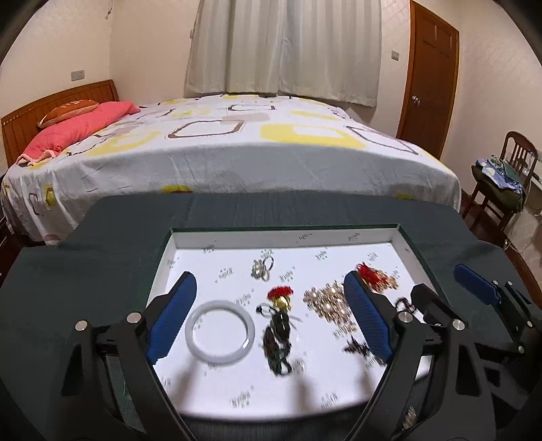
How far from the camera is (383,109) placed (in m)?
1.613

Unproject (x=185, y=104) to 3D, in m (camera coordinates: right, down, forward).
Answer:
(-0.559, -0.749, 1.141)

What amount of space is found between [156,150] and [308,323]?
18.25 inches

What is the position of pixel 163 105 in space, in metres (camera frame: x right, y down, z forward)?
(-0.814, -0.867, 1.266)

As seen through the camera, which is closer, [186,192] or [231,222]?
[231,222]

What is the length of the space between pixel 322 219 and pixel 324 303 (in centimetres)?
17.7

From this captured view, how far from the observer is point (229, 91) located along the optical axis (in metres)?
1.452

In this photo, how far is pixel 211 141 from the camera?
0.439 metres

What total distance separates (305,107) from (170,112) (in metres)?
0.735

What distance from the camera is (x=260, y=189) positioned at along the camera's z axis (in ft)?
1.458

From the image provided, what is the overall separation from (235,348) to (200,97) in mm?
1828

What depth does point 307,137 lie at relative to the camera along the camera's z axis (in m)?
0.470

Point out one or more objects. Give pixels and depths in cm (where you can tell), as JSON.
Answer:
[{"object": "red-knot gold pendant", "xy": [374, 276], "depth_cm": 23.1}, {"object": "cloth-covered table", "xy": [118, 244], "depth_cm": 26.8}, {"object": "shallow white tray", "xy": [284, 238], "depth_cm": 26.8}, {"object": "white jade bangle", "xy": [219, 333]}, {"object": "door", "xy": [430, 75]}, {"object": "red-and-gold charm", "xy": [281, 293], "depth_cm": 21.2}]

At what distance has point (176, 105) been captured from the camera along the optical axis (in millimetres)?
1148

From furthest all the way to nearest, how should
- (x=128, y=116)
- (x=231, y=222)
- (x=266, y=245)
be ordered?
(x=128, y=116)
(x=231, y=222)
(x=266, y=245)

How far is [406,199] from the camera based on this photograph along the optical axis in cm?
43.4

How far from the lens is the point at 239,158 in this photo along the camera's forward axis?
42.5cm

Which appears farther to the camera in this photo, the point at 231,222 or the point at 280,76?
the point at 280,76
